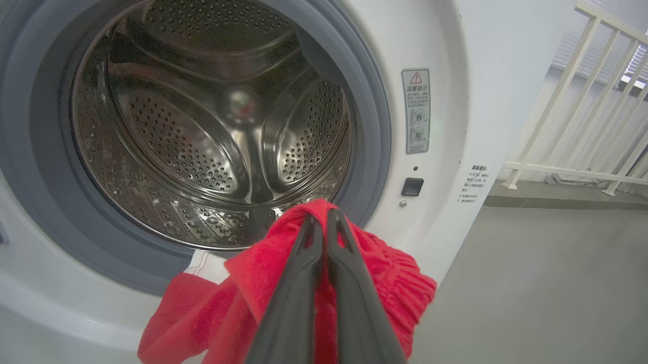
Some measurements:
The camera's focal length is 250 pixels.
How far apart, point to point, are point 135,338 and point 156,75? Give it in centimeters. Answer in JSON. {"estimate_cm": 42.4}
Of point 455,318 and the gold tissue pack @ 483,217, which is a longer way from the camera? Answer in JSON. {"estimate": null}
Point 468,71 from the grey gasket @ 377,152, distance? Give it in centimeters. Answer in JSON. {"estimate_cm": 10.2}
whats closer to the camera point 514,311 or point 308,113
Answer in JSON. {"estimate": "point 308,113"}
